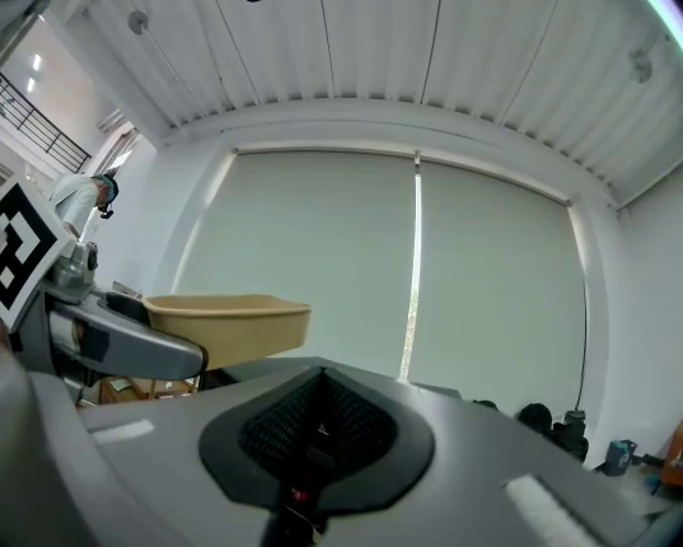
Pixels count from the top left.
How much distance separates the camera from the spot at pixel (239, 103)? 135 centimeters
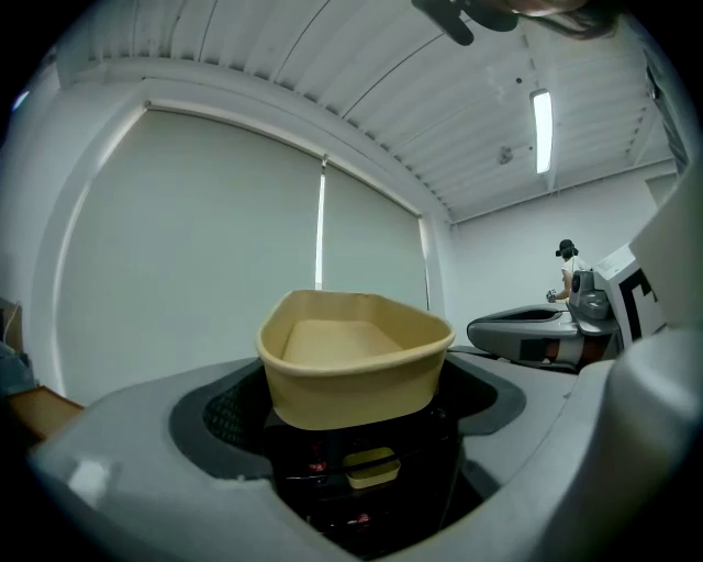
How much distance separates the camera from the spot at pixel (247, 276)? 89 centimeters
